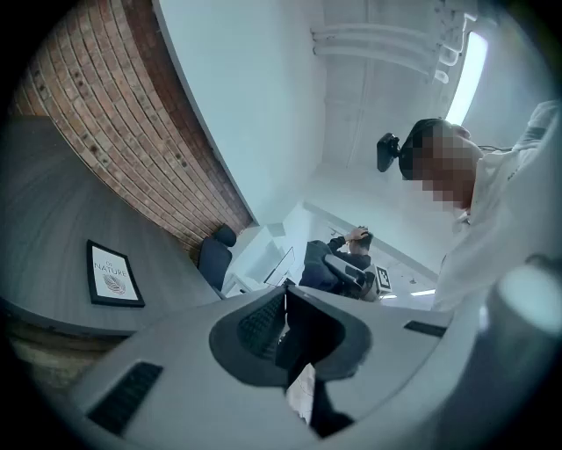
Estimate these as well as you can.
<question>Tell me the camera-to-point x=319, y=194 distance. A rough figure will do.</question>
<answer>It's about 1.9 m away.</answer>
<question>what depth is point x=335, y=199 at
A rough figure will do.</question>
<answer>The camera is 1.8 m from point x=335, y=199.</answer>
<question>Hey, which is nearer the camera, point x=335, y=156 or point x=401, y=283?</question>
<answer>The closer one is point x=335, y=156.</answer>
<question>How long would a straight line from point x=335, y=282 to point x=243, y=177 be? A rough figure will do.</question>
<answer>I get 1.1 m.</answer>
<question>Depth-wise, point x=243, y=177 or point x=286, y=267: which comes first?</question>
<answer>Point x=243, y=177, I think.</answer>
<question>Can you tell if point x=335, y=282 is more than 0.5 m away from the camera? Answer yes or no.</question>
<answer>no</answer>
